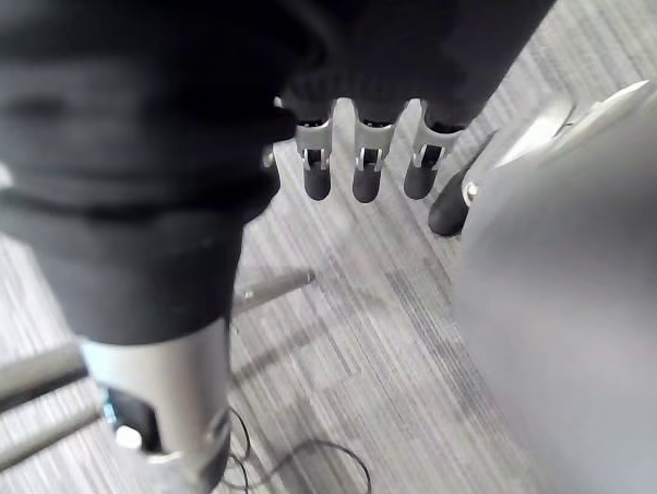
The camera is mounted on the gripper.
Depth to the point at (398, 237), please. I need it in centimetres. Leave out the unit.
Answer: 61
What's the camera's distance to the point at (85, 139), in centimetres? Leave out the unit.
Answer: 5
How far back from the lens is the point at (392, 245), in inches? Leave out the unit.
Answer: 24
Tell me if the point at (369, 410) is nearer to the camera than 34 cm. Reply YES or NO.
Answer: NO
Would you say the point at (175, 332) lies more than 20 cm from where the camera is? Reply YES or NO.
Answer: NO
